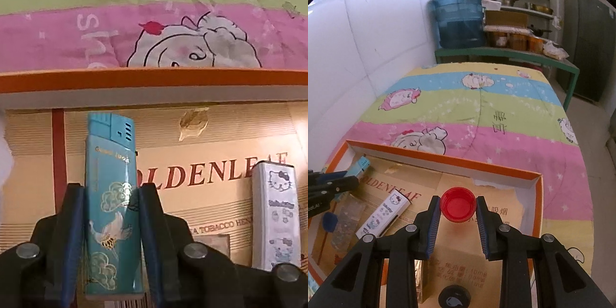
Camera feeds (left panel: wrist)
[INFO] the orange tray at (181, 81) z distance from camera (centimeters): 15.2
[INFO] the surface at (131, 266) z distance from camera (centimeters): 11.2
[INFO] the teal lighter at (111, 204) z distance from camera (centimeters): 11.3
